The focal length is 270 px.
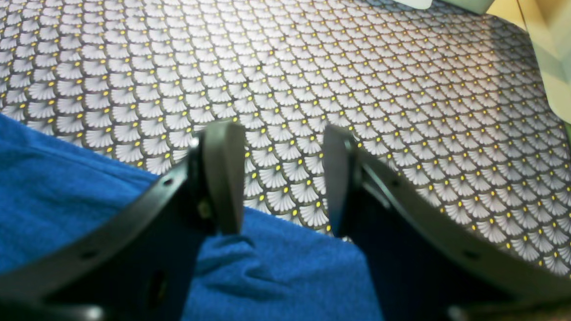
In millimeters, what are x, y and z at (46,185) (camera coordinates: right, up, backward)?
(-225, -24, -249)

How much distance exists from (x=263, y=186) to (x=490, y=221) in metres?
0.261

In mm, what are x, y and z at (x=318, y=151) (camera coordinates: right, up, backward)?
(39, 11, -319)

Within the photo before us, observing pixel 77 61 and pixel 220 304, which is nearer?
pixel 220 304

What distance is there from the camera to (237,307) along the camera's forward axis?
0.225 m

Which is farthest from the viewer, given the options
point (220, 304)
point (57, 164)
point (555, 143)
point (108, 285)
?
point (555, 143)

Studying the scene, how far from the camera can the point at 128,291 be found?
0.059 metres

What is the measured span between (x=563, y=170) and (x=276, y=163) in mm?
393

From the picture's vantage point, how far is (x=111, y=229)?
6.3 cm

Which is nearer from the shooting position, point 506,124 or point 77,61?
point 77,61

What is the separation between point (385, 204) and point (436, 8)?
62.0 centimetres

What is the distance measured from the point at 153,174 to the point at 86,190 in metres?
0.059

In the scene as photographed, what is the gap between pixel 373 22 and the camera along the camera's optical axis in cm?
47.3

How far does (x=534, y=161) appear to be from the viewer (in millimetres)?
364

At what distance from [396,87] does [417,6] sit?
9.83 inches

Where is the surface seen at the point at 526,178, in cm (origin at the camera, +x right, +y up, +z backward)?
(31.0, -2.3, -34.7)

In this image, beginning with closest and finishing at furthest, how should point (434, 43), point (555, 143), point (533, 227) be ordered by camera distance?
point (533, 227), point (555, 143), point (434, 43)

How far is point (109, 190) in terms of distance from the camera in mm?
254

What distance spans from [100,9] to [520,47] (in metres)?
0.727

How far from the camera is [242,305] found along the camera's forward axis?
226 millimetres

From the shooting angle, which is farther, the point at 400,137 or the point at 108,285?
the point at 400,137

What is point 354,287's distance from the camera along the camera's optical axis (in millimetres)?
248

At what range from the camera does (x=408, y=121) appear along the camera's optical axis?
365 mm
